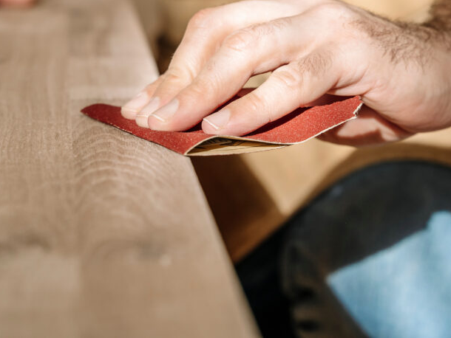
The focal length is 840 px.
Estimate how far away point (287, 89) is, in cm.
41.1
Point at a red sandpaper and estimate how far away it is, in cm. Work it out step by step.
Pixel: (234, 145)
Edge pixels: (83, 113), (354, 117)
Apparent size = √((354 − 83)² + (117 − 113)²) = 271 px
True size ≈ 13.0 cm
Depth = focal length × true size ÷ apparent size = 840 × 13.0 ÷ 271 = 40.3 cm
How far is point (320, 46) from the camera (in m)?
0.429
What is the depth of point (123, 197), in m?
0.356
